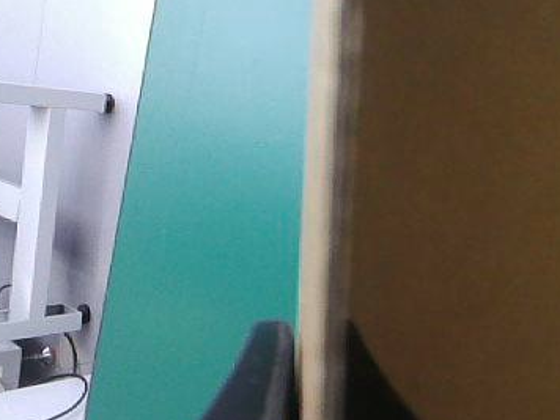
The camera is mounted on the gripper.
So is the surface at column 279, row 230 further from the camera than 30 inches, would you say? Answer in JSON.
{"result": false}

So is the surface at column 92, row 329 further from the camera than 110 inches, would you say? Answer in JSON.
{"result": false}

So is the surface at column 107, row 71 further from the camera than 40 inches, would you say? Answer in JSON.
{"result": true}

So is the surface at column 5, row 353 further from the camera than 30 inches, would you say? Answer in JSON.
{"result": true}

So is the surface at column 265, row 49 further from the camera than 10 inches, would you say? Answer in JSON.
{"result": true}

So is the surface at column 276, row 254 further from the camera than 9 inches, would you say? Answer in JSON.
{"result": true}

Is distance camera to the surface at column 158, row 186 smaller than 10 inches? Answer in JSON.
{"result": false}

